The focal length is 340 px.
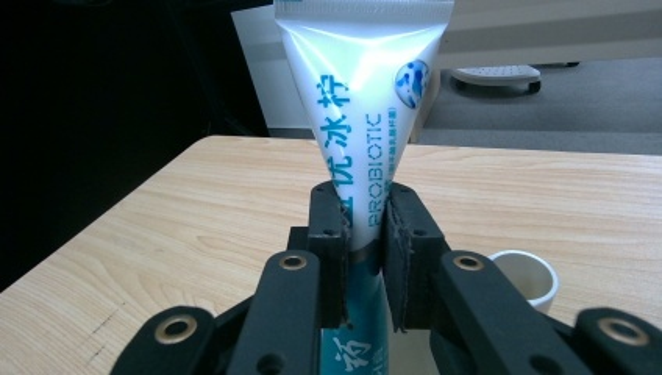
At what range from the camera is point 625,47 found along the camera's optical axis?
100.3cm

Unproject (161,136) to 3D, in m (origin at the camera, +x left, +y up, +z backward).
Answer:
(0.707, 0.218, -1.421)

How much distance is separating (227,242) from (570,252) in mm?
271

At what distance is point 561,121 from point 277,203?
4.829 feet

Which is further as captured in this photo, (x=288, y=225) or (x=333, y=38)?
(x=288, y=225)

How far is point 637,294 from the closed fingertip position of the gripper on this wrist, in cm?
19.8

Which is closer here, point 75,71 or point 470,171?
point 470,171

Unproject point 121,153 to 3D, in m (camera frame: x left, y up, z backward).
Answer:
(0.807, 0.133, -1.303)

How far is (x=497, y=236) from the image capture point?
25.1 cm

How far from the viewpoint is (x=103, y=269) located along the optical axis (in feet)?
1.046

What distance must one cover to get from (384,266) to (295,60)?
6.0 cm

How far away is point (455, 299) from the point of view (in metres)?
0.064

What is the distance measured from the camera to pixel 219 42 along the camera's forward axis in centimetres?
120.1

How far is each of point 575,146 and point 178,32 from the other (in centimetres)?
149.0

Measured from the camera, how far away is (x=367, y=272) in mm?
95

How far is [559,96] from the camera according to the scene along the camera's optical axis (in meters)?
1.543

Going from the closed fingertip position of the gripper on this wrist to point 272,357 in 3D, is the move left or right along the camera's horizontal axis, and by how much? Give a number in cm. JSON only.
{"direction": "left", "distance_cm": 1.7}

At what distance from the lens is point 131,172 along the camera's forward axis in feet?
4.461

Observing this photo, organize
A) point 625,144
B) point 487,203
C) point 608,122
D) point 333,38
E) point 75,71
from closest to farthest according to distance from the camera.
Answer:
point 333,38 → point 487,203 → point 75,71 → point 625,144 → point 608,122

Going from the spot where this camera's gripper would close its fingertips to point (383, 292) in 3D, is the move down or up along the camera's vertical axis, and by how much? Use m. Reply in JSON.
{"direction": "down", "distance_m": 0.023}

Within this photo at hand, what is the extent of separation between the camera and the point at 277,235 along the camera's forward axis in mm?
304

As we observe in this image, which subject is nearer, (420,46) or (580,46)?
(420,46)

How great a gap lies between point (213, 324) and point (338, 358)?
0.055 m

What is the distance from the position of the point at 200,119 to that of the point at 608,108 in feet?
5.566

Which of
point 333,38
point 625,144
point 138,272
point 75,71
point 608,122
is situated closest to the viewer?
point 333,38

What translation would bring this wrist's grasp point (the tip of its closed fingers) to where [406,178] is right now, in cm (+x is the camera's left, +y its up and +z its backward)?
(-6.6, 1.7, -21.7)

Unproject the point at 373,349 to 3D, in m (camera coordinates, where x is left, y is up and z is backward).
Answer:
(-0.013, -0.048, -0.100)
